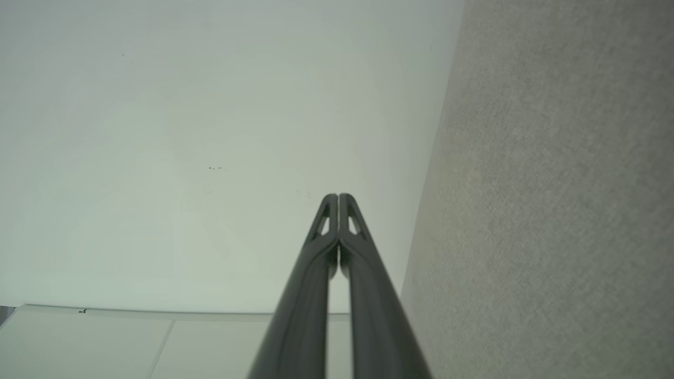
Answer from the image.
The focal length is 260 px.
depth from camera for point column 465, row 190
About 25.8 centimeters
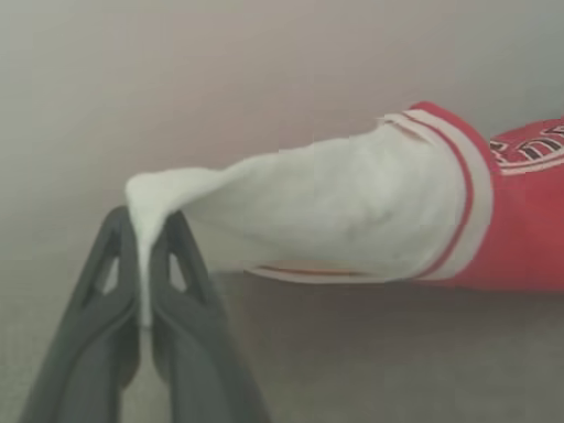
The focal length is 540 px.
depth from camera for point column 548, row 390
About 23.1 centimeters
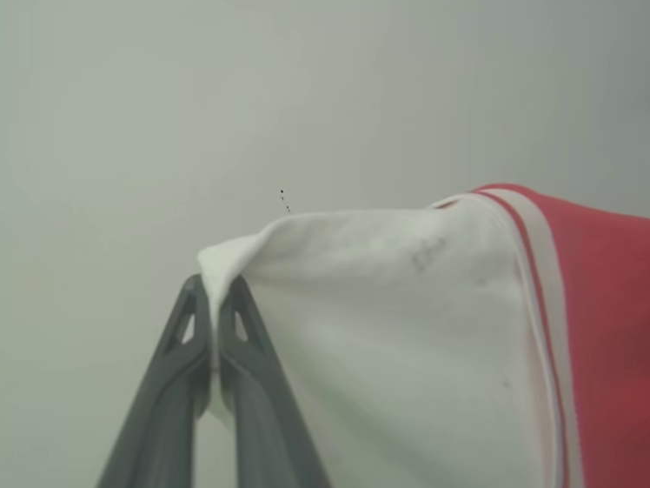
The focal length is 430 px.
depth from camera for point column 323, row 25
About 55.8 centimeters
